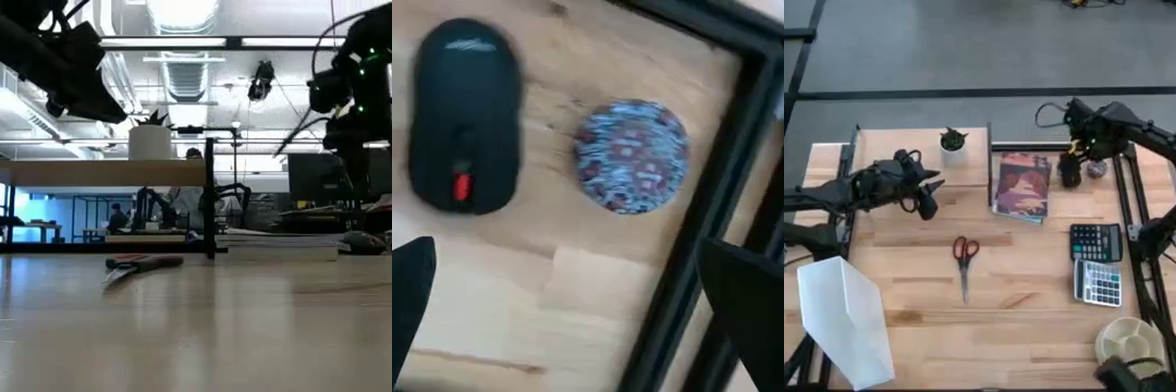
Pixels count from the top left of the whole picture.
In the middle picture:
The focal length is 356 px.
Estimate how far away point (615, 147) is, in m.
0.18
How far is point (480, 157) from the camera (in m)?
0.18
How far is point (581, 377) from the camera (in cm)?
26.5
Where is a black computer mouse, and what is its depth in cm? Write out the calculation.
Location: (464, 115)
Opposite edges: (413, 112), (520, 119)
Apparent size = sqrt((520 - 413)^2 + (119 - 112)^2) = 107 px
True size ≈ 5.3 cm
Distance = focal length * true size / apparent size = 356 * 5.3 / 107 = 17.6 cm
